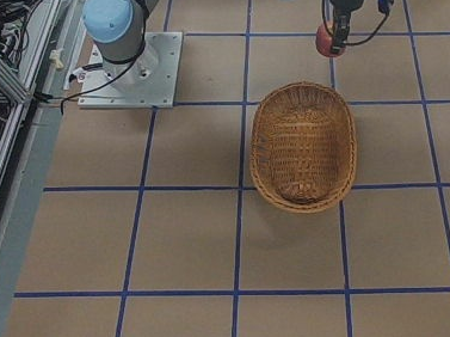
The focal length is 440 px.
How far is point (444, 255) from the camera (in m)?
0.977
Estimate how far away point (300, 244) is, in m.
0.994
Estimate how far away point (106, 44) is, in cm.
106.2
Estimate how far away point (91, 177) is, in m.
1.074
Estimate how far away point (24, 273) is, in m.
0.959
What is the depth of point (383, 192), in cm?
105.3
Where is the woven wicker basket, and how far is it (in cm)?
(304, 135), 110.9 cm
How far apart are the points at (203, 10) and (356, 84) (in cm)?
52.2
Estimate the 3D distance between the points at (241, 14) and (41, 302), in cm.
90.6
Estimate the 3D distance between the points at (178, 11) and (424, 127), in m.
0.801
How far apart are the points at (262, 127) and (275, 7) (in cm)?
42.3
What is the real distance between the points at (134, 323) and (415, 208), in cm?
66.5
